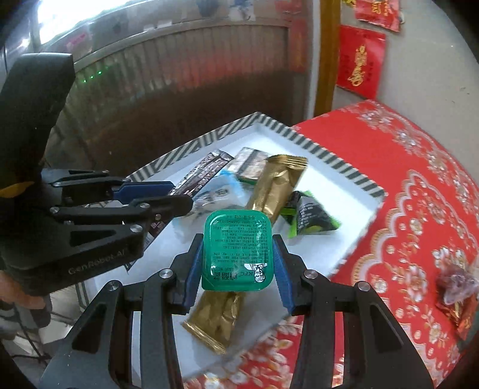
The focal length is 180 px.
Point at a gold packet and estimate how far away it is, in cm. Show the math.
Position in the image: (275, 185)
Edges: (260, 175), (292, 193)
Apparent size = sqrt((292 - 260)^2 + (193 - 175)^2) = 37 px
True size ≈ 3.3 cm
Distance = focal length * true size / apparent size = 180 * 3.3 / 37 = 16.1 cm
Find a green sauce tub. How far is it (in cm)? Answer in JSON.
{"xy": [237, 250], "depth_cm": 10.9}
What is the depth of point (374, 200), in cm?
16.9
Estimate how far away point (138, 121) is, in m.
0.34
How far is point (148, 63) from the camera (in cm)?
26.9
